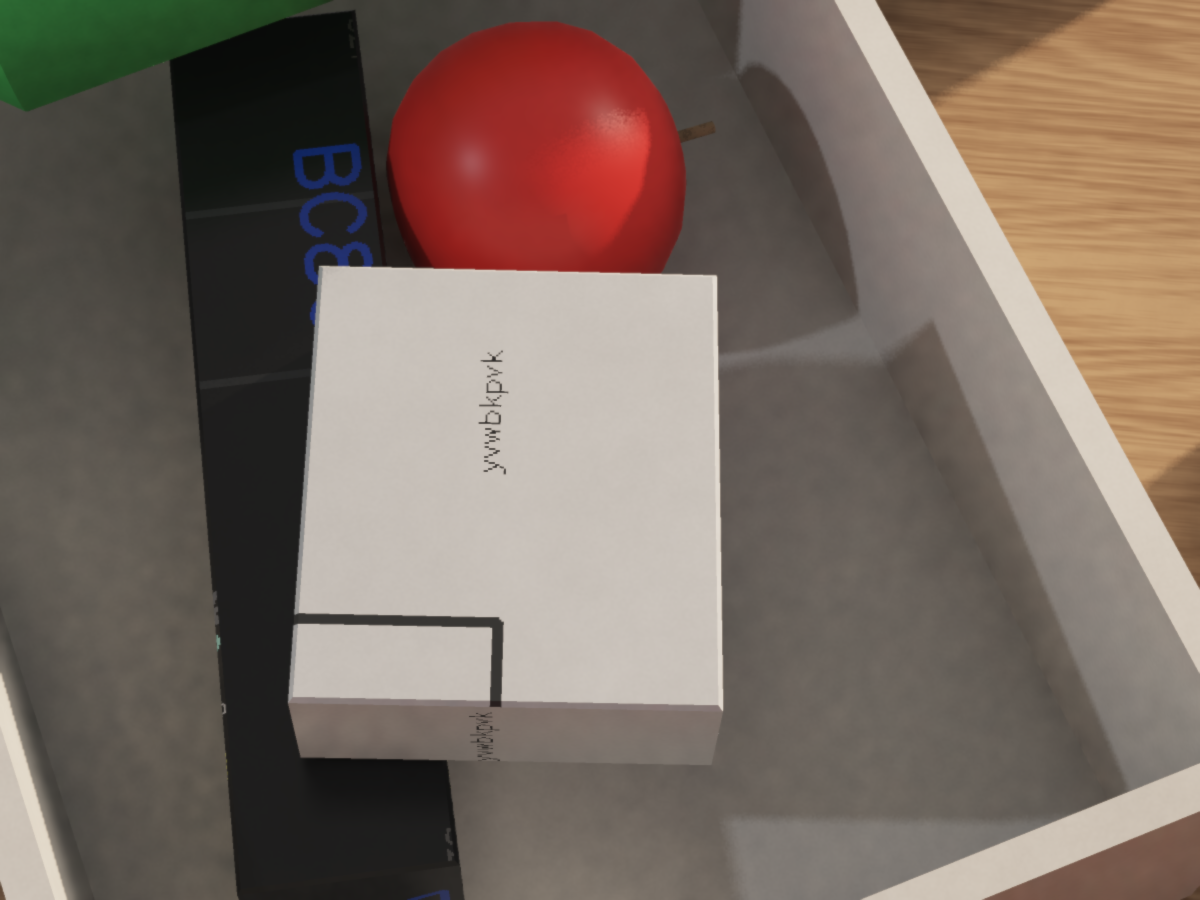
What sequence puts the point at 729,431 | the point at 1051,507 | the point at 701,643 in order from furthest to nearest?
the point at 729,431 → the point at 1051,507 → the point at 701,643

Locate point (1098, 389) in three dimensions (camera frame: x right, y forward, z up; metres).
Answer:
(0.104, 0.509, 0.013)

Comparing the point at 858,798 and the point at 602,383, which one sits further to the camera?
the point at 858,798

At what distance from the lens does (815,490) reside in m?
0.494

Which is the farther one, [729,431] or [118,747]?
[729,431]

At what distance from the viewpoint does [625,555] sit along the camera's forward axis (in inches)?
16.13

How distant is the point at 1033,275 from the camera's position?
20.48 inches

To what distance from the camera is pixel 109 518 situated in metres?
0.489

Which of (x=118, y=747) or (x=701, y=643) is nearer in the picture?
(x=701, y=643)

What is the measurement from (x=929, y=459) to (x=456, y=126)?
4.71 inches

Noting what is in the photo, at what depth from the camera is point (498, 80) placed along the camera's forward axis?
46.2cm

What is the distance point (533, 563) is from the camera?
1.340ft

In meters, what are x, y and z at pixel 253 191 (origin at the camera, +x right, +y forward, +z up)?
(-0.067, 0.472, 0.050)

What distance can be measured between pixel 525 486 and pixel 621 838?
3.31 inches

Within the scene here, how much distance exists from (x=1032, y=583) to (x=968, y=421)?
33 millimetres

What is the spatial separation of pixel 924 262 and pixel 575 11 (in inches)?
4.88

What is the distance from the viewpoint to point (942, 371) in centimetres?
47.3

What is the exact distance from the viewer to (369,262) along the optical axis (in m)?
0.466

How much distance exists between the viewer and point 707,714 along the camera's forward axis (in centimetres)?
40.0

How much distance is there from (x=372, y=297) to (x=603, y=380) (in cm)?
4.4

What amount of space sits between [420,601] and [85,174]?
16.7 centimetres

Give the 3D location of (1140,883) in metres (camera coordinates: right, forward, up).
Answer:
(0.095, 0.429, -0.076)

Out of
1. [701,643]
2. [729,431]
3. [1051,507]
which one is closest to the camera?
[701,643]
